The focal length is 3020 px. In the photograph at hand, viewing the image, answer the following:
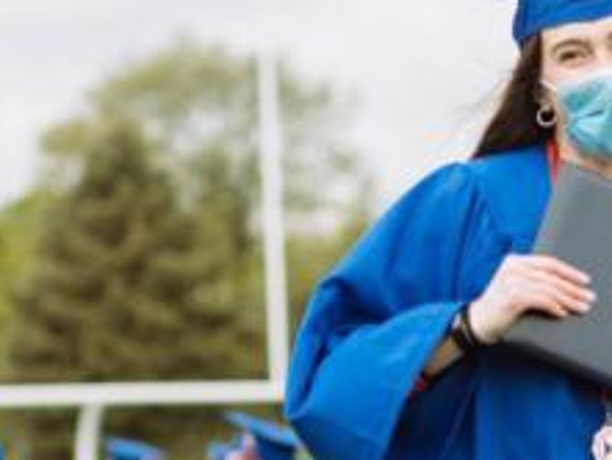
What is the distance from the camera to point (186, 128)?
6547 centimetres

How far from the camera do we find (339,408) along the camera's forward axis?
14.4 ft

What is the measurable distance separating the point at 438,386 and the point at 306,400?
200 millimetres

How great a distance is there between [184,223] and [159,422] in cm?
547

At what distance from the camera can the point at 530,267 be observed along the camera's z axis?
14.1ft

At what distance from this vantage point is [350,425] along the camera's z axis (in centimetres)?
436

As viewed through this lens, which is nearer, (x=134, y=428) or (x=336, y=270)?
(x=336, y=270)

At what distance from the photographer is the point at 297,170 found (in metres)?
64.1

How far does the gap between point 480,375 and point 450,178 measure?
0.33 metres

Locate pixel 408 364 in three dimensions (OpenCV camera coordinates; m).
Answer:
(0.15, 0.19, 4.32)

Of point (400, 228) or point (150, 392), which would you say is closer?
point (400, 228)

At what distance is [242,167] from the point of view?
6488 cm

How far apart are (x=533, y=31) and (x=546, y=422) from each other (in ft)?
2.12

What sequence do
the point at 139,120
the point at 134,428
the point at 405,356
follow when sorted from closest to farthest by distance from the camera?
the point at 405,356
the point at 134,428
the point at 139,120

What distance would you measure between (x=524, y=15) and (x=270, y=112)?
2757cm

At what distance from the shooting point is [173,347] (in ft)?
187

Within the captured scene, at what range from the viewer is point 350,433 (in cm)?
436

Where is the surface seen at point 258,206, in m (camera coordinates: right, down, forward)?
(-1.00, -0.50, 64.66)

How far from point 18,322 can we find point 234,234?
20.8 feet

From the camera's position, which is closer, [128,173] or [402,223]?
[402,223]

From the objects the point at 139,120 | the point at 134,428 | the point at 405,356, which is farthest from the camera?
the point at 139,120

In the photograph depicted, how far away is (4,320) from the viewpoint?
207ft

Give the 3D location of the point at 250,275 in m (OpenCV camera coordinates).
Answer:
(-1.13, 0.94, 62.41)
